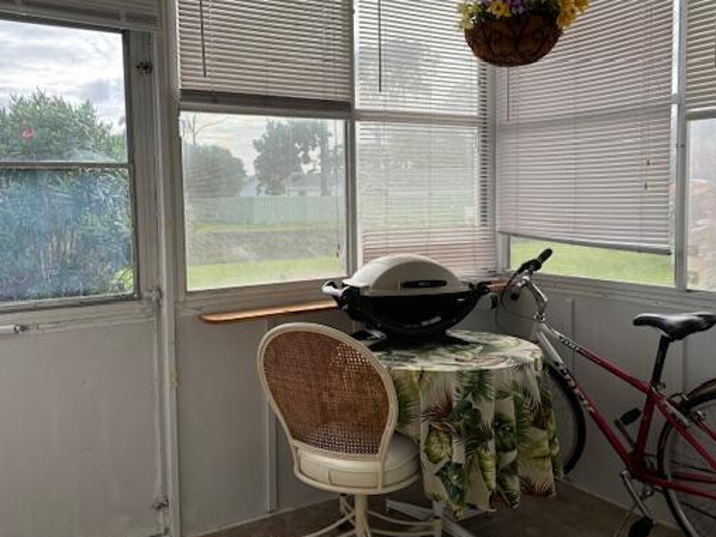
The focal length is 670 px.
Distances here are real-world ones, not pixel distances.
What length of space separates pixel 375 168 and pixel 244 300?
3.04 ft

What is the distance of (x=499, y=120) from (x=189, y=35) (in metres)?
1.75

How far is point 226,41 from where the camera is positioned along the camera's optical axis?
2789 mm

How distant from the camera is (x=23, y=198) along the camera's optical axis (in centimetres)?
241

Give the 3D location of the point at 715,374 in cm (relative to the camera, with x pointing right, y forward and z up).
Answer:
(142, 273, -42)

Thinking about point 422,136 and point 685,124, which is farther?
point 422,136

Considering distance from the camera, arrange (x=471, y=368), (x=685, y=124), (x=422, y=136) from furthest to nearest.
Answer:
(x=422, y=136)
(x=685, y=124)
(x=471, y=368)

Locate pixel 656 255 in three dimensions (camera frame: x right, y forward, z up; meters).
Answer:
(1.29, 2.94, 0.06)

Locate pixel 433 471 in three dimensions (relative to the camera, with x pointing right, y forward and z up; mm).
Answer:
(252, 2288, -682)

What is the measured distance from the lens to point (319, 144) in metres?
3.11

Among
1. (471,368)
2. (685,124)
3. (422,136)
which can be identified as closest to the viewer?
(471,368)

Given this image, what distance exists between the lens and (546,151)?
3398mm

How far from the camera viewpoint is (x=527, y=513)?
310 cm

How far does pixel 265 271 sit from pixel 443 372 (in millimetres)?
1064

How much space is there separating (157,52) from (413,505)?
224 centimetres

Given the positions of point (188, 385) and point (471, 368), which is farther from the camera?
point (188, 385)

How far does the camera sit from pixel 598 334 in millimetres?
3189

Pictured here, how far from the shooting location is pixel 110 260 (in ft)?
8.60

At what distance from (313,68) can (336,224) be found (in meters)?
0.74

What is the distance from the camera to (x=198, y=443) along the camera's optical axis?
2863mm

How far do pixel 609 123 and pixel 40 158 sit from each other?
96.5 inches

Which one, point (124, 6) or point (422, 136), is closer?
point (124, 6)

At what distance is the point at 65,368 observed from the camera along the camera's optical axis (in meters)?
2.54
